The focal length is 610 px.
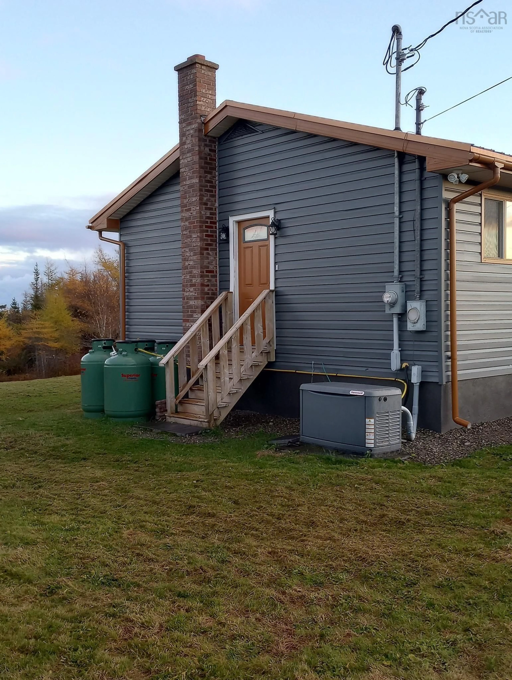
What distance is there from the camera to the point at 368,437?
6305 mm

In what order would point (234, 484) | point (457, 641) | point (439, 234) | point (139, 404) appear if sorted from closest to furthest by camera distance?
1. point (457, 641)
2. point (234, 484)
3. point (439, 234)
4. point (139, 404)

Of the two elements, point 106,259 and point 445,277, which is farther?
point 106,259

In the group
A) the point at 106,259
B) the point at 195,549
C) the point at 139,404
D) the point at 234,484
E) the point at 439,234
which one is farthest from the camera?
the point at 106,259

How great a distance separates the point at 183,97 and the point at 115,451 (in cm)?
592

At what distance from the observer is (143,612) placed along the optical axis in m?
3.12

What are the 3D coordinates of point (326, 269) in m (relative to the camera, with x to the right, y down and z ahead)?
(0.97, -0.96, 8.36)

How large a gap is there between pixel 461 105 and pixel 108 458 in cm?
1652

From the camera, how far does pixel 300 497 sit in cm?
499

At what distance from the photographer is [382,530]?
425 centimetres

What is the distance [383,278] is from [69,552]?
5.15m

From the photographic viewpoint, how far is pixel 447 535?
4102 millimetres

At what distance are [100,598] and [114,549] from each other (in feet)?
2.30

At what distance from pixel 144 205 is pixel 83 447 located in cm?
569

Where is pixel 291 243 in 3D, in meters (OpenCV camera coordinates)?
(0.51, -1.39, 8.78)

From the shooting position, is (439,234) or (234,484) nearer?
(234,484)

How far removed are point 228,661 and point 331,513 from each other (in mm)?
2065

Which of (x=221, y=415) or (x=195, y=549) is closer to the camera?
(x=195, y=549)

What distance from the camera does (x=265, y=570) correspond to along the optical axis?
11.9ft

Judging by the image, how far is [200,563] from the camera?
146 inches

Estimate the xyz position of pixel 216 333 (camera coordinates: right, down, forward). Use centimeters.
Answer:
(-60, -9, 921)

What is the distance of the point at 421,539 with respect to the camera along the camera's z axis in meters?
4.05

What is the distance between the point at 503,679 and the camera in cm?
253
